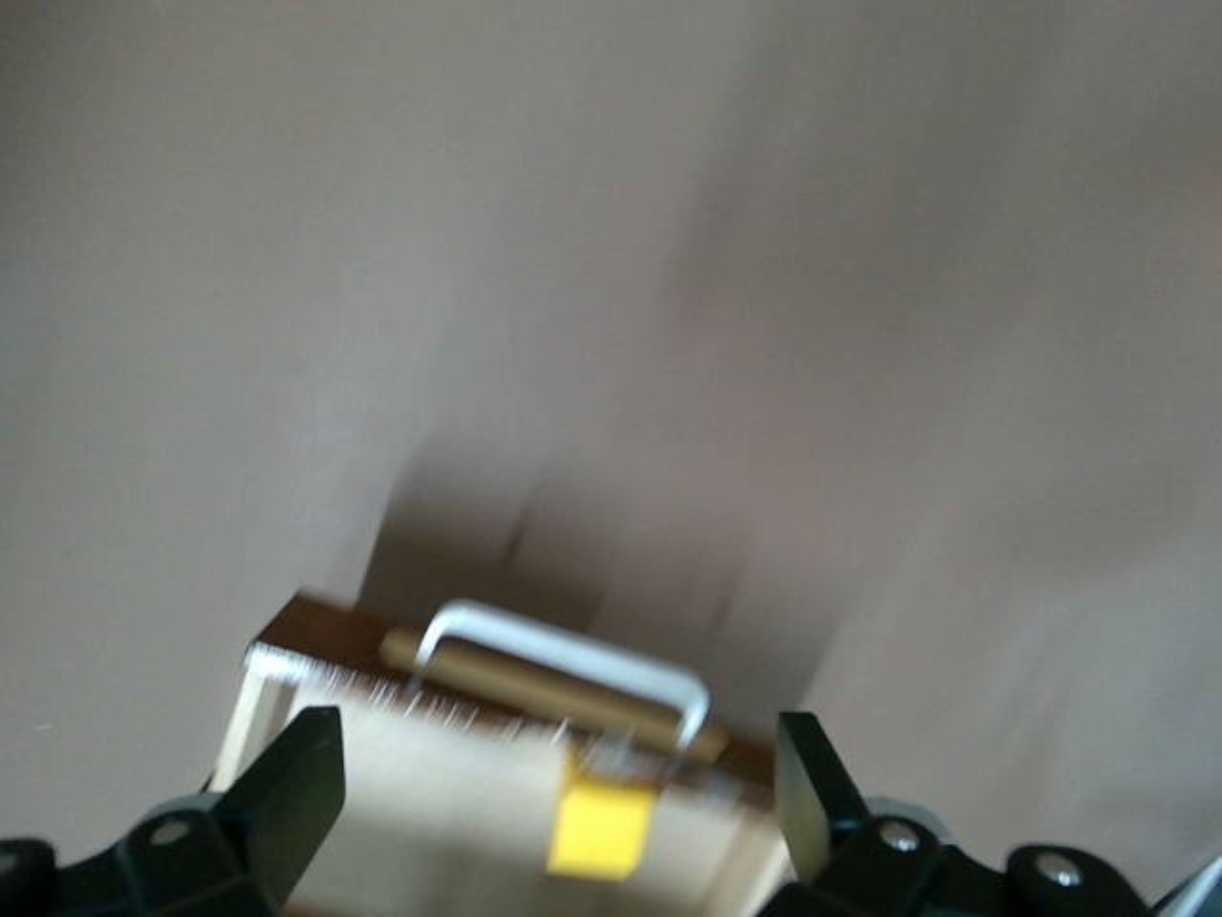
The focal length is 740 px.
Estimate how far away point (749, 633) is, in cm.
58.2
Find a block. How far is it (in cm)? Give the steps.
Position in the image: (602, 833)
Opposite edges: (556, 816), (643, 836)
Size in the image = sqrt((643 - 556)**2 + (836 - 816)**2) = 89 px
True size ~ 5.4 cm
Distance = focal length * true size / size in the image = 740 * 5.4 / 89 = 44.9 cm
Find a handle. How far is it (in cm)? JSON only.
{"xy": [573, 660], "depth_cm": 43.0}
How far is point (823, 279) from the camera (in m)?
0.517
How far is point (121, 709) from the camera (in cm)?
57.1
